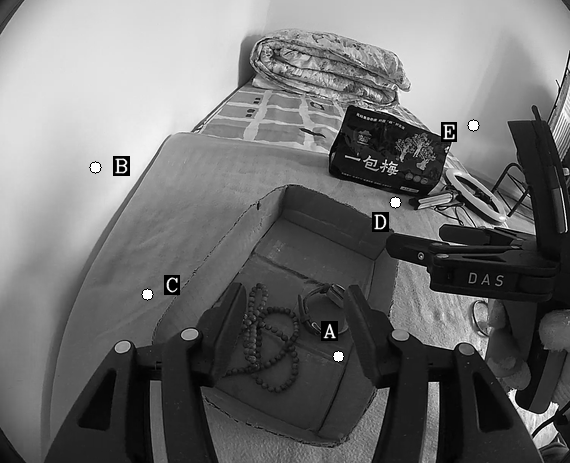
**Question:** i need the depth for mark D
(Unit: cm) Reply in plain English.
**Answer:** It's about 43.9 cm away.

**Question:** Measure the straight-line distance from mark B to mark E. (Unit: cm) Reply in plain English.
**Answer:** Around 221.3 cm.

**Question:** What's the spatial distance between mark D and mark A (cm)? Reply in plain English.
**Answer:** Roughly 33.7 cm.

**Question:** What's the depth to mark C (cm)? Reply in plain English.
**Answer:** Somewhere near 23.1 cm.

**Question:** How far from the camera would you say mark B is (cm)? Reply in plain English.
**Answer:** Depth: 23.6 cm.

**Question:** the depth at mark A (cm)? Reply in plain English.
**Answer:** 21.9 cm.

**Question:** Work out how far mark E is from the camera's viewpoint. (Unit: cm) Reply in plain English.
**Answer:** The depth is 130.1 cm.

